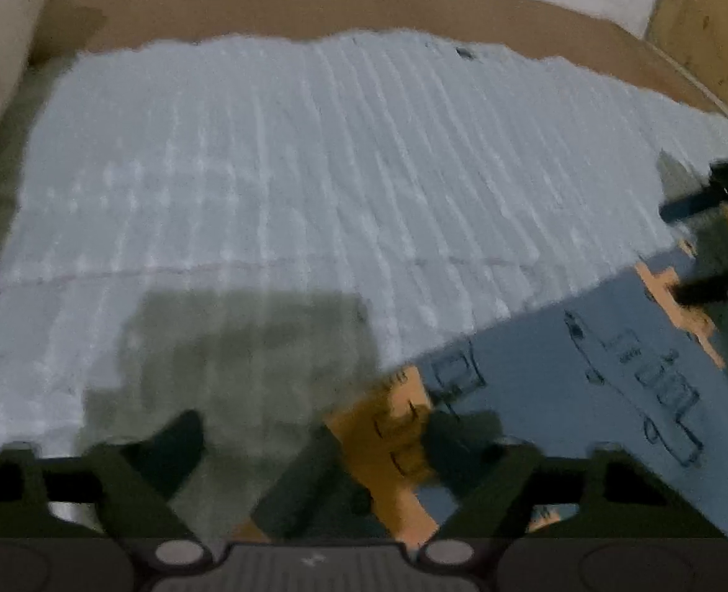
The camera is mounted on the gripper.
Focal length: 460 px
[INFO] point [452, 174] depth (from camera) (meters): 0.279
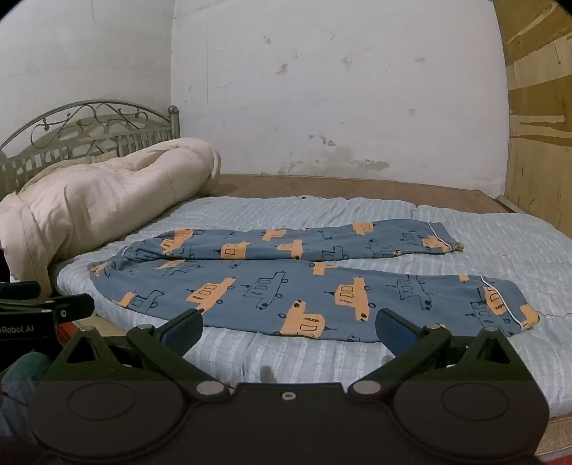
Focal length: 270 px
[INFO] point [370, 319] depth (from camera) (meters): 0.253
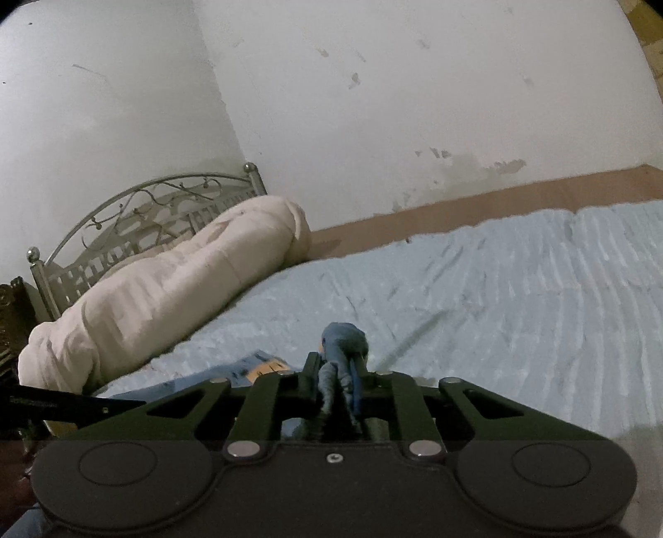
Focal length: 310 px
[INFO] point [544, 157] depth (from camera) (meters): 0.951
